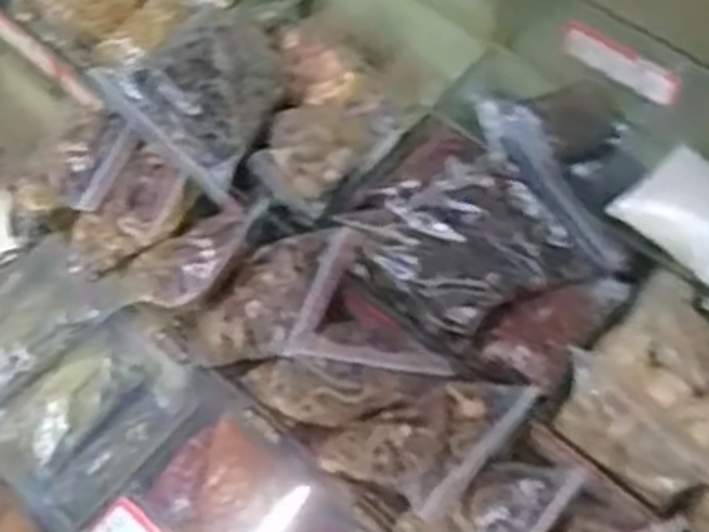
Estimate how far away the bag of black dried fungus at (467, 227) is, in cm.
77.5
